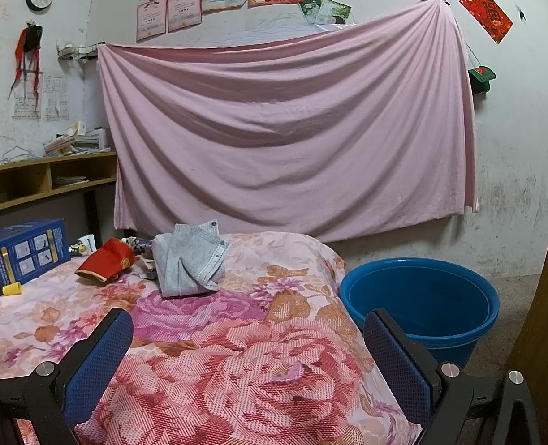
line length point 145,439 to point 369,100 (cm): 132
Distance (the blue bucket located at 420,304, point 356,288) (cm): 16
the blue bucket located at 420,304 depth from viewpoint (cm): 48
